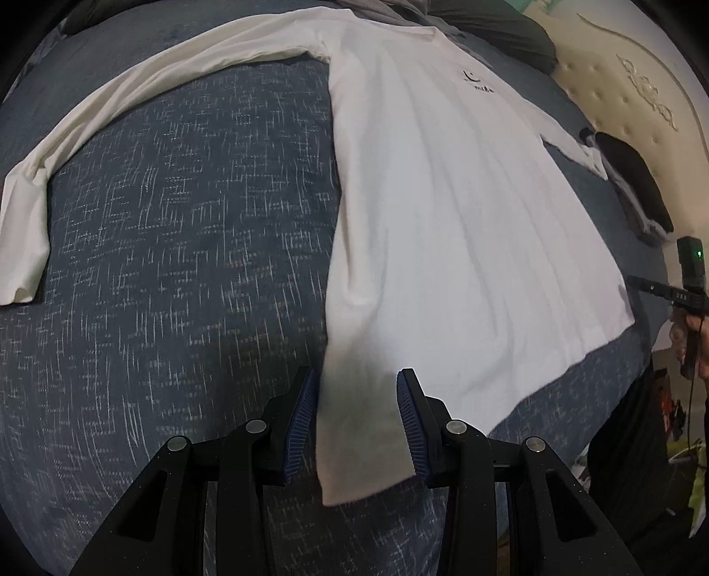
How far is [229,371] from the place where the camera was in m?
0.106

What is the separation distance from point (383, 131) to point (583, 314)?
258 millimetres

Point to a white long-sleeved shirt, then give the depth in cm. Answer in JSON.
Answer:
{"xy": [443, 212], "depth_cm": 17.5}

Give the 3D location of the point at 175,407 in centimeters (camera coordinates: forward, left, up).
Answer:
(9.2, 8.0, -4.8)

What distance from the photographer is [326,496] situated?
100mm

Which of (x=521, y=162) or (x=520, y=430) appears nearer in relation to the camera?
(x=520, y=430)

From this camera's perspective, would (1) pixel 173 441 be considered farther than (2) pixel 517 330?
No

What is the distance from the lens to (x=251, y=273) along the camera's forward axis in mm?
125

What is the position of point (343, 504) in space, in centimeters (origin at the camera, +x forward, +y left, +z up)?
(10.1, 0.7, -9.8)

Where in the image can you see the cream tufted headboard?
[621, 102]

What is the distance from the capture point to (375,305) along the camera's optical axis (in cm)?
13.4

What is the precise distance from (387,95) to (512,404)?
0.274 meters

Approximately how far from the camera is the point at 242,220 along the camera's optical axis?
133 millimetres

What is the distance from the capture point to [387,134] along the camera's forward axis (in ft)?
0.592

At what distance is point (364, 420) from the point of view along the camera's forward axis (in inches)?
4.65

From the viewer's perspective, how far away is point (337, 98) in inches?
7.06

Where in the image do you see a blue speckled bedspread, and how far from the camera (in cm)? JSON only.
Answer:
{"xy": [186, 265], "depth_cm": 11.5}

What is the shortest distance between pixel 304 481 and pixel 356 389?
51 mm

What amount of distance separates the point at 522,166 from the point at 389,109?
17.8cm

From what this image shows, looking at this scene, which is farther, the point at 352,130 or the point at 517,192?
the point at 517,192
